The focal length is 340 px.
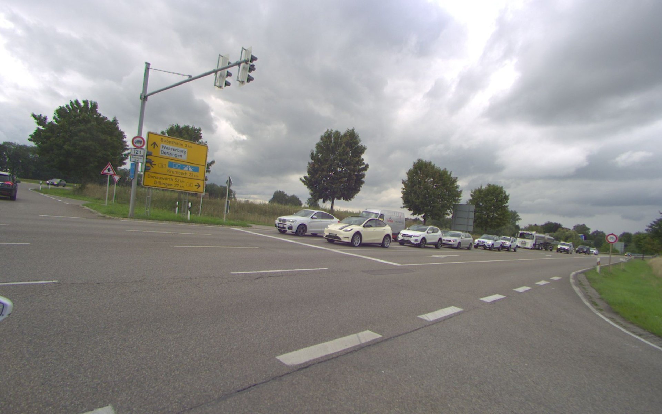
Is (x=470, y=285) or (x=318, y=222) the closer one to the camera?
(x=470, y=285)

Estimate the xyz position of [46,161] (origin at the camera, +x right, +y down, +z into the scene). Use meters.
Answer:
(-32.82, -6.03, 39.02)

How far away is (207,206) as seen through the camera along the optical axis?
35.6 metres

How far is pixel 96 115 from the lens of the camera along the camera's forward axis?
40875mm

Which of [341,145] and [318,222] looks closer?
[318,222]

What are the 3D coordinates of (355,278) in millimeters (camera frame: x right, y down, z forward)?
(560, 1474, 8407)

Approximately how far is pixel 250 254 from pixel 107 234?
4.48 m

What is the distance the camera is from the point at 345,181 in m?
39.5

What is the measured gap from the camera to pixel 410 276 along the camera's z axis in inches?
388

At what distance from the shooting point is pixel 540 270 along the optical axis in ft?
56.8

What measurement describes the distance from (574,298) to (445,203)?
4052 cm

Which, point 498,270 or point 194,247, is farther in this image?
point 498,270

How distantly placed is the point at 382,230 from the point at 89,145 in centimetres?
3726

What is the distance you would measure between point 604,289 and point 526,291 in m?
4.47

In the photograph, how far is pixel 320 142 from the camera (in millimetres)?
39084

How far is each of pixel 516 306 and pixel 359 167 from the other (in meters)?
31.7

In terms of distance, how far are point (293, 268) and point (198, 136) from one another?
3122 cm

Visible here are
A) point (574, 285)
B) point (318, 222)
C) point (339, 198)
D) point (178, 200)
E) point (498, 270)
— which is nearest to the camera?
point (574, 285)

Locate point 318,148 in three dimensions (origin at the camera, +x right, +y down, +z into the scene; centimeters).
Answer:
(-171, -770, 4045)

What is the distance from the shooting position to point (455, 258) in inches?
703

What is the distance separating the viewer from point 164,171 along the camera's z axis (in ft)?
61.1

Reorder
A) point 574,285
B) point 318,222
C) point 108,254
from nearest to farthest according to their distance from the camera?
point 108,254, point 574,285, point 318,222

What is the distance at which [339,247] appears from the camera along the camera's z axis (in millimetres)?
15686
